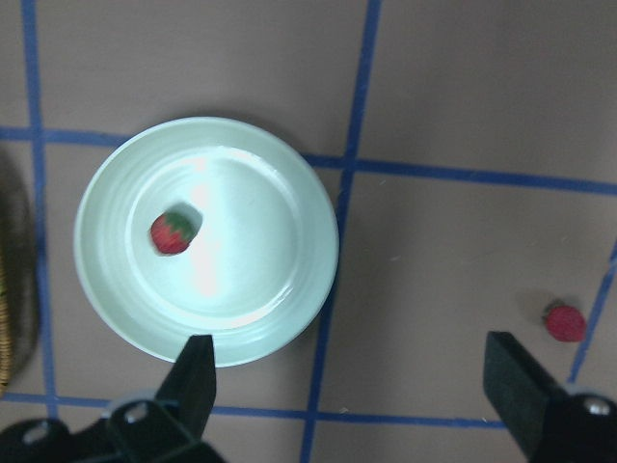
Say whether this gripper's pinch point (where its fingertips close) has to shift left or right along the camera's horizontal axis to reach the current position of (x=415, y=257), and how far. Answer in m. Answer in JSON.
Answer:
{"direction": "right", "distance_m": 0.071}

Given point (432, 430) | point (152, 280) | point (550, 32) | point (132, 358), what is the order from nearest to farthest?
point (550, 32)
point (152, 280)
point (132, 358)
point (432, 430)

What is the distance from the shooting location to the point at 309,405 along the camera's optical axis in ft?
1.381

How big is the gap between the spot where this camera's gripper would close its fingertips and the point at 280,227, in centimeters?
20.7

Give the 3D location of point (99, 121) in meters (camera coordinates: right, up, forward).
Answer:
(-0.161, 0.081, 0.336)

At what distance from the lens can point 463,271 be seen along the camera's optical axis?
38.1 cm

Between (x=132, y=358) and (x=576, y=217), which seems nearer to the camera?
(x=576, y=217)

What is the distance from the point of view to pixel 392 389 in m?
0.417

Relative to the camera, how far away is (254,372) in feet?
1.340

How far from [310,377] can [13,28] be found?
0.359m

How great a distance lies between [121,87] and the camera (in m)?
0.329

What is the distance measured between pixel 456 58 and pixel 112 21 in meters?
0.246

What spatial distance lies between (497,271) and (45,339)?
0.394 metres

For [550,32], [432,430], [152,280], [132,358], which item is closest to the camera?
[550,32]

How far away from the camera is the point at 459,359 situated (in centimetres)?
40.9

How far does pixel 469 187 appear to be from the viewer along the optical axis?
35.8cm

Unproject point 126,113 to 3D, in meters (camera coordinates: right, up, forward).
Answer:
(-0.141, 0.087, 0.335)

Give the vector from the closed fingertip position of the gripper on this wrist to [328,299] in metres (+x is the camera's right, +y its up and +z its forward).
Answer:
(-0.001, -0.021, 0.227)

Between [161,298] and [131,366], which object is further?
[131,366]

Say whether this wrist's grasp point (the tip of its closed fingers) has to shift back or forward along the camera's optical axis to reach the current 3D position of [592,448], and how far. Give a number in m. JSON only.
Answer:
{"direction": "back", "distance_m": 0.074}

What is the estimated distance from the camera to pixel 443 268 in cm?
38.0

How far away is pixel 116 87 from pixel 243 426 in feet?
1.037

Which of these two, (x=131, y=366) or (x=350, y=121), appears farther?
(x=131, y=366)

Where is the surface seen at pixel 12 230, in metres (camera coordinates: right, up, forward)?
(-0.244, 0.000, 0.360)

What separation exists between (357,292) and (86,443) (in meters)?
0.301

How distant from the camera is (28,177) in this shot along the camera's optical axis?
1.141 ft

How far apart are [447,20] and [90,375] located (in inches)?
16.42
